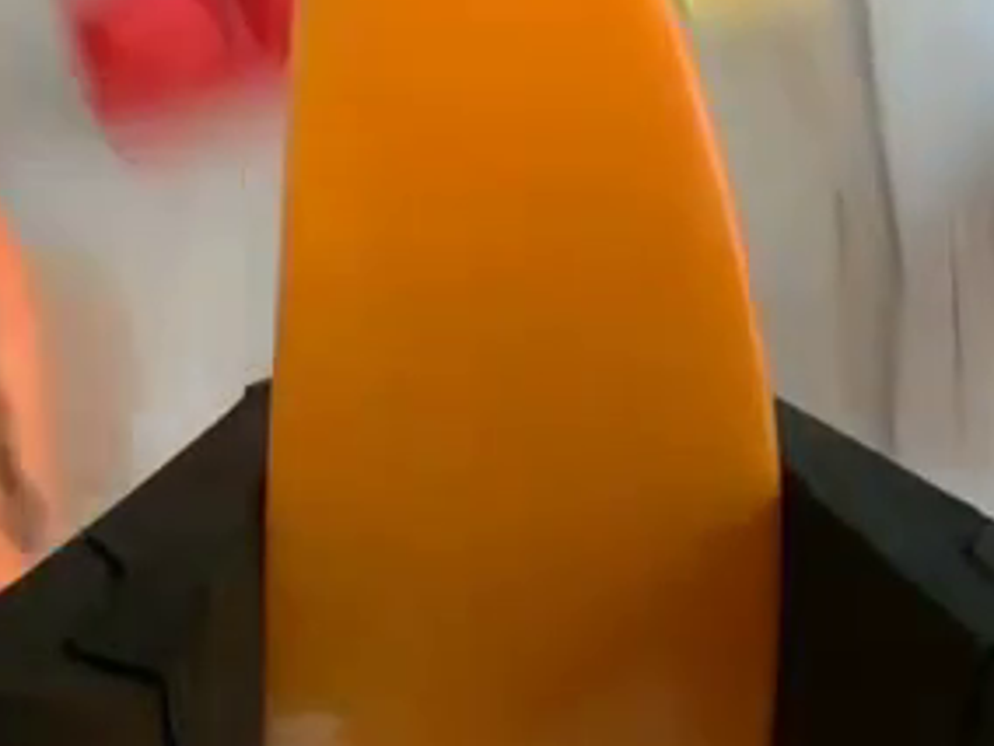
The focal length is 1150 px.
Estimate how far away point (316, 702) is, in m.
0.081
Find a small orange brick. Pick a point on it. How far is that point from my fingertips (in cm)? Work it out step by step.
Where the fingertips would meet: pixel (518, 443), depth ≈ 10.9 cm
Small orange brick: pixel (498, 295), depth ≈ 8.0 cm
Ahead = object depth − fingertip depth = 8.0 − 10.9 = -2.9 cm
Right of the fingertips ≈ -0.4 cm
Down from the fingertips ≈ -1.5 cm
Total distance = √(ahead² + right² + down²) = √((-2.9)² + (-0.4)² + (-1.5)²) = 3.3 cm
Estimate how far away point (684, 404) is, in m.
0.080
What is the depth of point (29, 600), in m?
0.066
